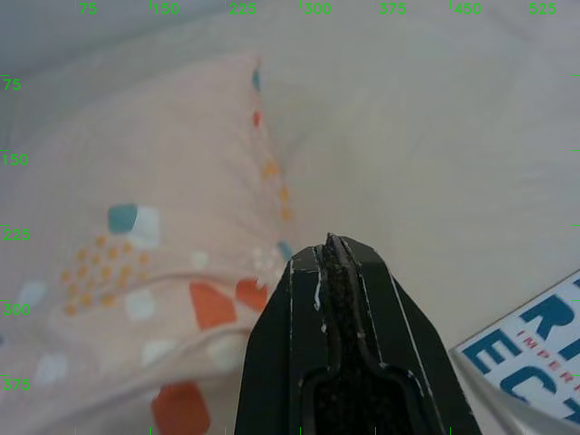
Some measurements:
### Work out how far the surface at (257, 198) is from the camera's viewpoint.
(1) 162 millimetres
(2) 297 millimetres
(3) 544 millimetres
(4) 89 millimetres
2

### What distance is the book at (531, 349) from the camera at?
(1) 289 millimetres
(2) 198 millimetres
1

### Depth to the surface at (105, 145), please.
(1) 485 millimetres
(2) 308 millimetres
2

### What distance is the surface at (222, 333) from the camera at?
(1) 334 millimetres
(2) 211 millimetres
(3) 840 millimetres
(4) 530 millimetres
2

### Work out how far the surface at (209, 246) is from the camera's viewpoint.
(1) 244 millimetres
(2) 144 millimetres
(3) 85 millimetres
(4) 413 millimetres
1

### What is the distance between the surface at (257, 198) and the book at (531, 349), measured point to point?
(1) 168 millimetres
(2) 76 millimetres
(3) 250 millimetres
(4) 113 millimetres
3

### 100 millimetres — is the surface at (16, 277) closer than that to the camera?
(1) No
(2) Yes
1

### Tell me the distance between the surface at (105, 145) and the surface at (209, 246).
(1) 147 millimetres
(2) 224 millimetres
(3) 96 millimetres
1

